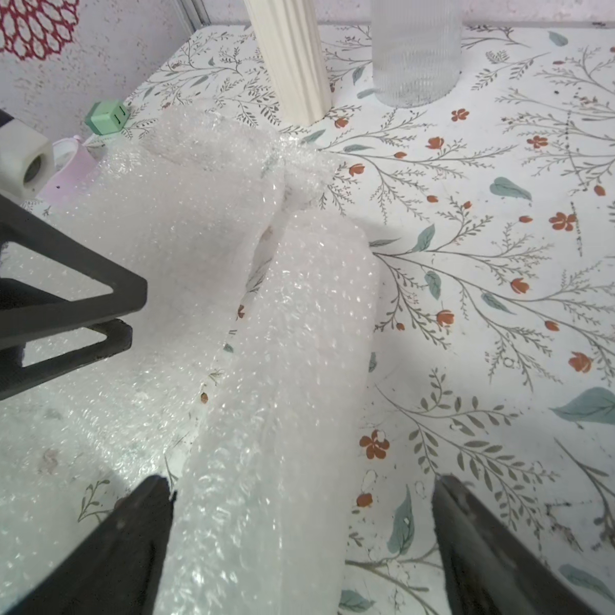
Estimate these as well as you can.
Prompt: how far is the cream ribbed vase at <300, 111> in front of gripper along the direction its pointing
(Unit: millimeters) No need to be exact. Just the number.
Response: 362

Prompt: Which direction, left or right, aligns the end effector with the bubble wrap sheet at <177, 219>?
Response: left

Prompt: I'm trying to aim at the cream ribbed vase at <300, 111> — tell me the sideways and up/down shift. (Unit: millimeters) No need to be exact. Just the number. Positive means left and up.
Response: (4, 93)

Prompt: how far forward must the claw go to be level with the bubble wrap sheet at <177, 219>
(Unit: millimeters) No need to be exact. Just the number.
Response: 306

